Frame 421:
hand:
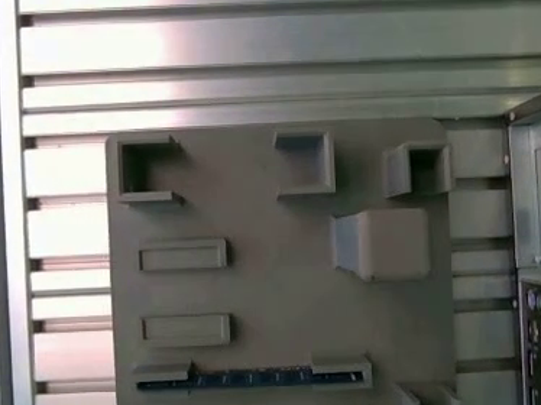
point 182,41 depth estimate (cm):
38
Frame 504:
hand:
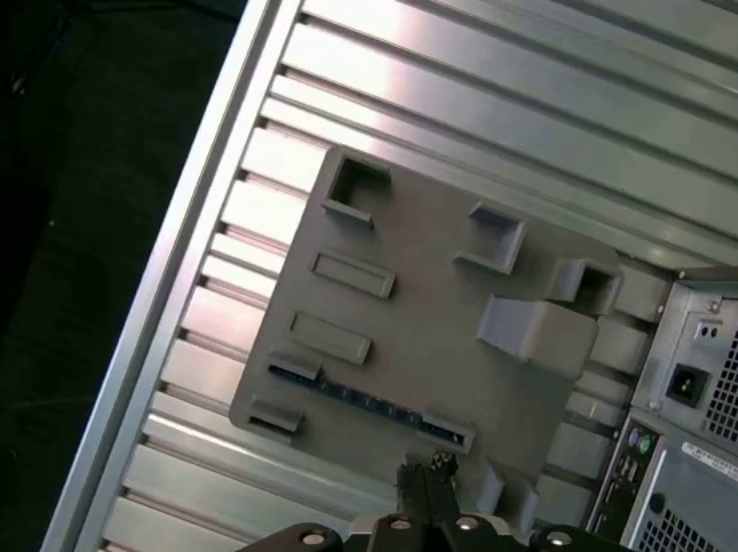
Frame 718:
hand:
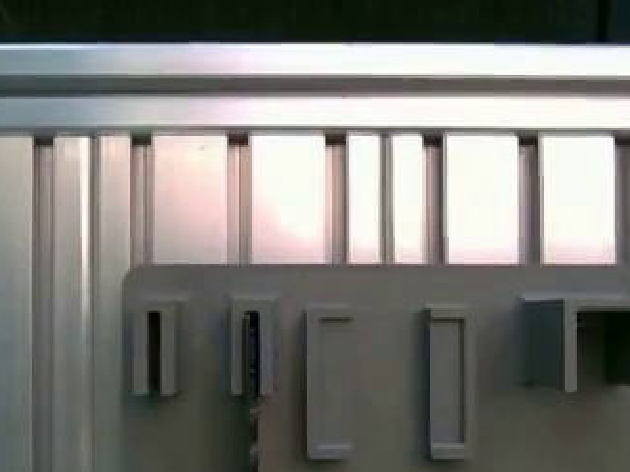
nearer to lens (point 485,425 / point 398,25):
point 485,425
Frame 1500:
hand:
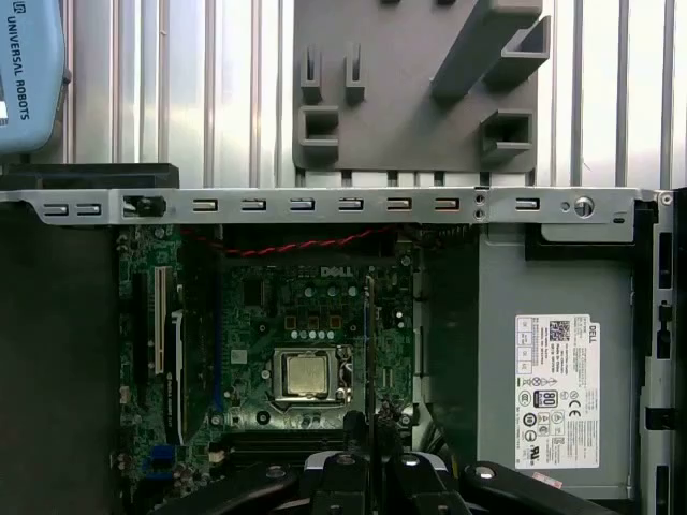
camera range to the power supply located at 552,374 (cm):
21
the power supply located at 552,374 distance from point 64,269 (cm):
31
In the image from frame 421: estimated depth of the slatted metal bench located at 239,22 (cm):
38
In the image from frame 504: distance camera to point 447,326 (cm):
36
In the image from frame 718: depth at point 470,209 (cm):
31
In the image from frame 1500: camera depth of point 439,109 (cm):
36
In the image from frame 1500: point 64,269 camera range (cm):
29
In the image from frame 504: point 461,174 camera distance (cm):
37
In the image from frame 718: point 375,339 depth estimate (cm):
30
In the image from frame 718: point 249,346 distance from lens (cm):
28
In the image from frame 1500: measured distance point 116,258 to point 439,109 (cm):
30
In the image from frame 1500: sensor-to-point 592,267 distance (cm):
21
